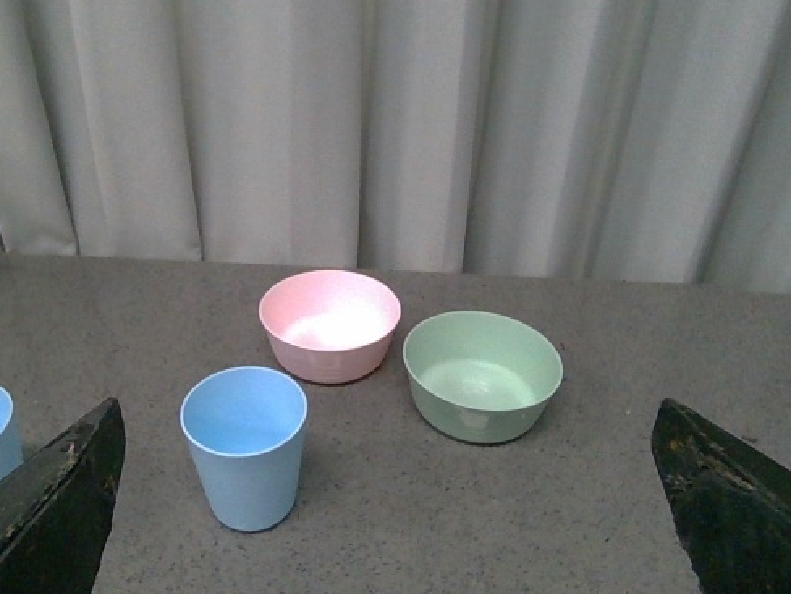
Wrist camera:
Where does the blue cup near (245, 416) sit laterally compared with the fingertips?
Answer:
Left 2.4 in.
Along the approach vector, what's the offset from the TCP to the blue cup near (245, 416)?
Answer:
10.1 in.
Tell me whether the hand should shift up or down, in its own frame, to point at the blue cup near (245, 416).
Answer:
Down.
